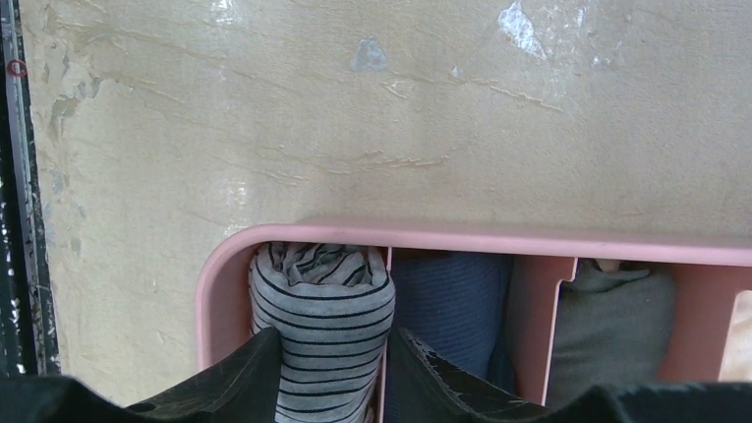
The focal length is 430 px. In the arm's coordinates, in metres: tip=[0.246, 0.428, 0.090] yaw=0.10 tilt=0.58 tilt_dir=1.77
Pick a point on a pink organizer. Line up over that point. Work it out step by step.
Pink organizer: at (724, 259)
Spot straight below the gripper: (336, 335)
Gap right in the picture: about 0.119 m
Gap up in the picture: about 0.029 m
Picture right, in the arm's axes = (cos(yaw), sin(yaw)) = (cos(0.10), sin(0.10)) = (0.995, 0.100)
Picture up, in the arm's axes = (-sin(yaw), cos(yaw)) = (-0.100, 0.995)
Move = gap right * picture right + gap up * picture up = 0.119 * (0.995, 0.100) + 0.029 * (-0.100, 0.995) = (0.116, 0.041) m
New position = tip + move = (0.246, 0.428) + (0.116, 0.041) = (0.362, 0.469) m
Length of the move = sqrt(0.116^2 + 0.041^2) = 0.123 m
Lined up before the move (within 0.02 m)? 0.123 >= 0.02, so no
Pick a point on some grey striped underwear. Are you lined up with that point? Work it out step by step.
Grey striped underwear: at (321, 292)
Spot straight below the gripper: (336, 335)
Gap right in the picture: about -0.003 m
Gap up in the picture: about 0.017 m
Picture right, in the arm's axes = (cos(yaw), sin(yaw)) = (cos(0.10), sin(0.10)) = (0.995, 0.100)
Picture up, in the arm's axes = (-sin(yaw), cos(yaw)) = (-0.100, 0.995)
Move = gap right * picture right + gap up * picture up = -0.003 * (0.995, 0.100) + 0.017 * (-0.100, 0.995) = (-0.005, 0.017) m
New position = tip + move = (0.246, 0.428) + (-0.005, 0.017) = (0.241, 0.445) m
Length of the move = sqrt((-0.005)^2 + 0.017^2) = 0.018 m
Lined up (within 0.02 m)? 0.018 < 0.02, so yes
